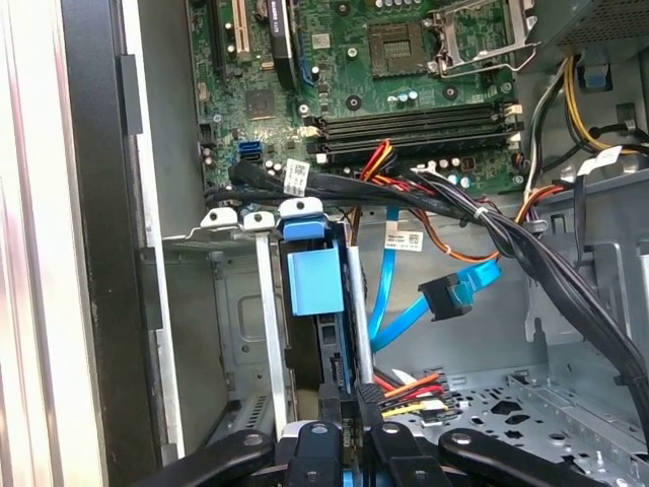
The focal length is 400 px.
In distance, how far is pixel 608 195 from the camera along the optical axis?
0.22m

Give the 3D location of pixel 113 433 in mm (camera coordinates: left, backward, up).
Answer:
(77, -147, -69)

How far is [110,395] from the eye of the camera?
0.15m

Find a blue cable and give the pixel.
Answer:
[446, 297]

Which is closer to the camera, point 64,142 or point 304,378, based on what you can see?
point 304,378

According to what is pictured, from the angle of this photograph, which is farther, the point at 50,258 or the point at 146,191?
the point at 50,258

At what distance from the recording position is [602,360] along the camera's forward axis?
24.6 cm

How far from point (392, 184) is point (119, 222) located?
162 mm

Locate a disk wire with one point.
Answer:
(411, 389)

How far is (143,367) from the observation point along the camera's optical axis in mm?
148

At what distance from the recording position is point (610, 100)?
1.038 feet

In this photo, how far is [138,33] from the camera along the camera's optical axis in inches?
6.25

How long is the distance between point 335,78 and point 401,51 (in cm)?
5.5

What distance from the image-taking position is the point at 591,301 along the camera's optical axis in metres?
0.20

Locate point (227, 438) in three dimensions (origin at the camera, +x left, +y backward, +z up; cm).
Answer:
(2.5, -10.4, -5.0)

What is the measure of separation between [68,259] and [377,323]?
0.835 feet

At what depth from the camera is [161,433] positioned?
15.2 centimetres

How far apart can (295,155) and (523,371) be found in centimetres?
24.6

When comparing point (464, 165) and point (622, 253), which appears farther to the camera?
point (464, 165)
